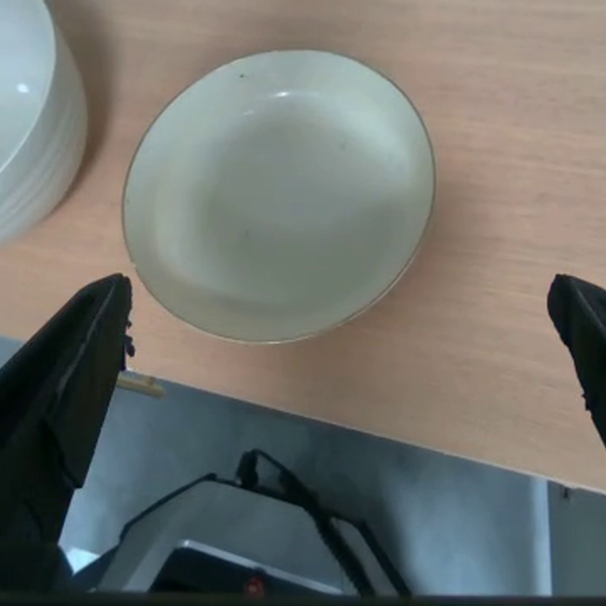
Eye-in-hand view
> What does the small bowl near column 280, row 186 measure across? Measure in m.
0.146 m.
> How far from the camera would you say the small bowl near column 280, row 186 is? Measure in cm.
27.6 cm.
